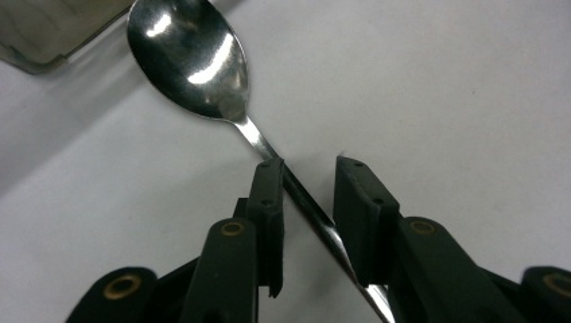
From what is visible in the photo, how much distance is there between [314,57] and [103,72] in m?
0.083

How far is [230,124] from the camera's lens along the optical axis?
11.4cm

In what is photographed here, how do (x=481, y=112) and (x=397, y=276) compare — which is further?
(x=481, y=112)

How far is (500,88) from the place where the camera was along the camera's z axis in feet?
0.405

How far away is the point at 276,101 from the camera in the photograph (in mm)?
116

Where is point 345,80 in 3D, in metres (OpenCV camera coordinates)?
(0.024, -0.033, 0.119)

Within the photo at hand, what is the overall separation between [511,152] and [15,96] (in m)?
0.197

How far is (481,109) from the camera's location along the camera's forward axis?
0.122m

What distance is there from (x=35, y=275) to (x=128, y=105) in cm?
6.9

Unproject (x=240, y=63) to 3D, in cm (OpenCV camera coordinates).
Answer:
(-1.8, -3.8, 11.3)

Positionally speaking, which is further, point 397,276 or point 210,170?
point 210,170

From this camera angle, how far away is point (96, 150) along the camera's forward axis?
0.109m

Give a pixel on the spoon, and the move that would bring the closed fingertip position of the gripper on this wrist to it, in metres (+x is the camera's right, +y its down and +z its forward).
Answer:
(189, 61), offset (-0.041, -0.041, -0.017)

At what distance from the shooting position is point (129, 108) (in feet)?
0.367

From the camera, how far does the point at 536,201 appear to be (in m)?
0.120

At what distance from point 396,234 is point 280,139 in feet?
0.196

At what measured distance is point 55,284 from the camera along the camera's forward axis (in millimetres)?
104
